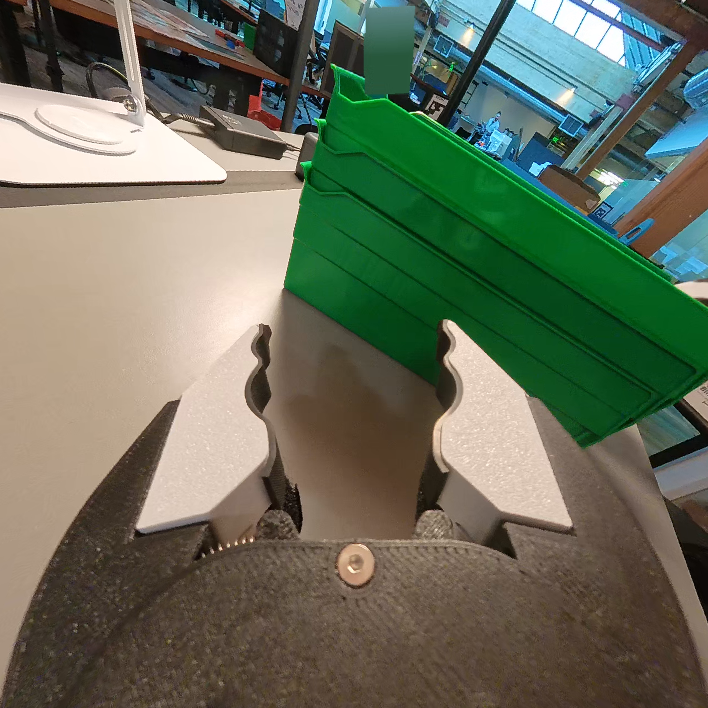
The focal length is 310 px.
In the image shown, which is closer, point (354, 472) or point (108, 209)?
point (354, 472)

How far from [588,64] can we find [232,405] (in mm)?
7529

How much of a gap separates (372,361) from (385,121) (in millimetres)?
162

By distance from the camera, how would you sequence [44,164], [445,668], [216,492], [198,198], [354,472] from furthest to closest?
[198,198] > [44,164] > [354,472] > [216,492] > [445,668]

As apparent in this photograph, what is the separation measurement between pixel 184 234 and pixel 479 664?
0.315 m

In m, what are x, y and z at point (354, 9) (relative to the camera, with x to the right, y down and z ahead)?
(0.003, -5.389, 4.889)

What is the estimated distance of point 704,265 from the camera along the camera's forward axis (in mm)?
3429

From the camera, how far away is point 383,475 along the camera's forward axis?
0.193m

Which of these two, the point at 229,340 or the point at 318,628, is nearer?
the point at 318,628

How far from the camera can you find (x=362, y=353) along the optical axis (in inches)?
10.38

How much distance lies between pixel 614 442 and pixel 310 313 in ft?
1.209

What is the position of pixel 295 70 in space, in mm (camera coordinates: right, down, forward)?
(-108, -516, 569)

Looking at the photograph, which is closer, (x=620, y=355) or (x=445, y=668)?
(x=445, y=668)

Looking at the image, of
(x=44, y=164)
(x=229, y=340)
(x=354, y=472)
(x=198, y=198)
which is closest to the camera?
(x=354, y=472)

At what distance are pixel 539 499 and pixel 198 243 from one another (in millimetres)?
296

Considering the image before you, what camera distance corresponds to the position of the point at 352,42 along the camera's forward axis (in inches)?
59.29

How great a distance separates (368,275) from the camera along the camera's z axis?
0.763 feet

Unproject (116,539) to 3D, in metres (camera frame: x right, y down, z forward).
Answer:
(-0.044, 0.034, 0.057)

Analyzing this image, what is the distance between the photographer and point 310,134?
45.4 centimetres

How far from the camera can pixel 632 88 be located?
4796mm

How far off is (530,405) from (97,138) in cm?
41.2

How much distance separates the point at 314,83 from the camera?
216.2cm

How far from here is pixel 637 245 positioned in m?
1.395
